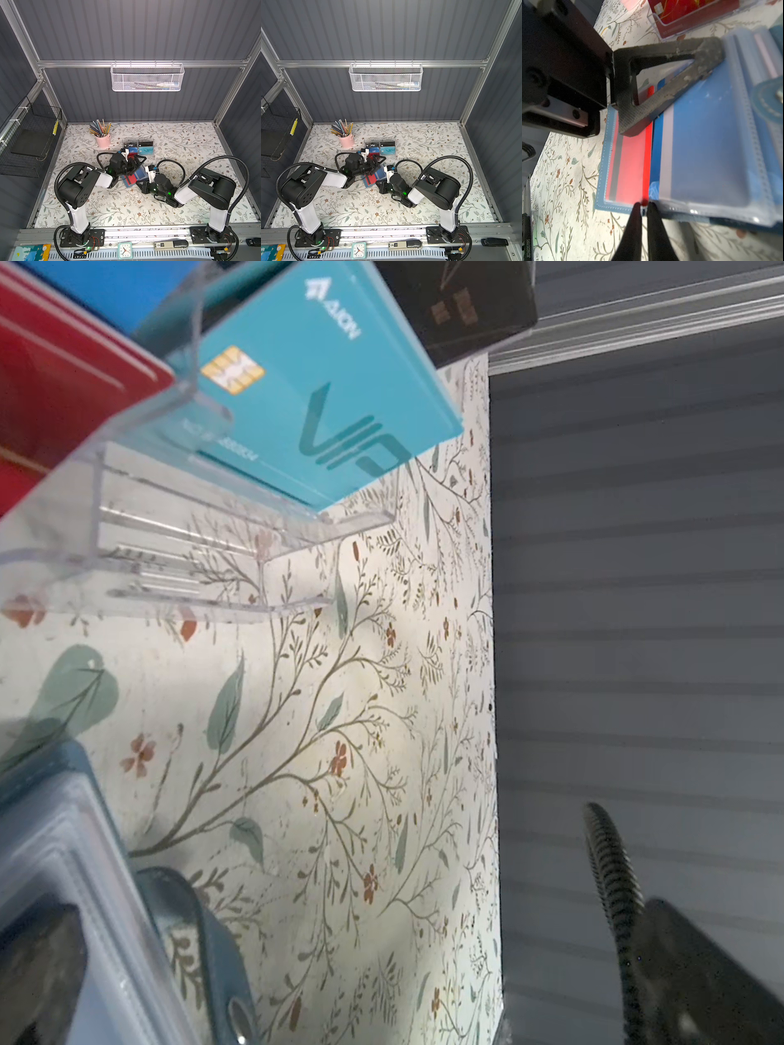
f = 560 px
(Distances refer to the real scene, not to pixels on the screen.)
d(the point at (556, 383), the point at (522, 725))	0.397 meters
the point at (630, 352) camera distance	0.656 meters
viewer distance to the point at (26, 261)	0.065 meters
